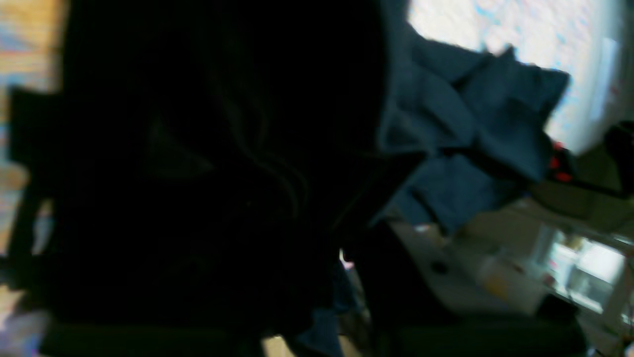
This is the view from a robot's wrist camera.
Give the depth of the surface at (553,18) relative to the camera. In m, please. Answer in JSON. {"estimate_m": 0.37}
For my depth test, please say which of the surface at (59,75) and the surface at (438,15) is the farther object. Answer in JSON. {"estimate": "surface at (438,15)"}
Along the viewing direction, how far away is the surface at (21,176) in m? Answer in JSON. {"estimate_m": 0.10}
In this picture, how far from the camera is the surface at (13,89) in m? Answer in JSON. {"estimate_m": 0.10}
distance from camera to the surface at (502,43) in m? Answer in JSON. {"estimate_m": 0.32}
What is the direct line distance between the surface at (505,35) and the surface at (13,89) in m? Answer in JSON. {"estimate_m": 0.42}
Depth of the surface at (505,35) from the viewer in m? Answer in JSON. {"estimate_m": 0.32}
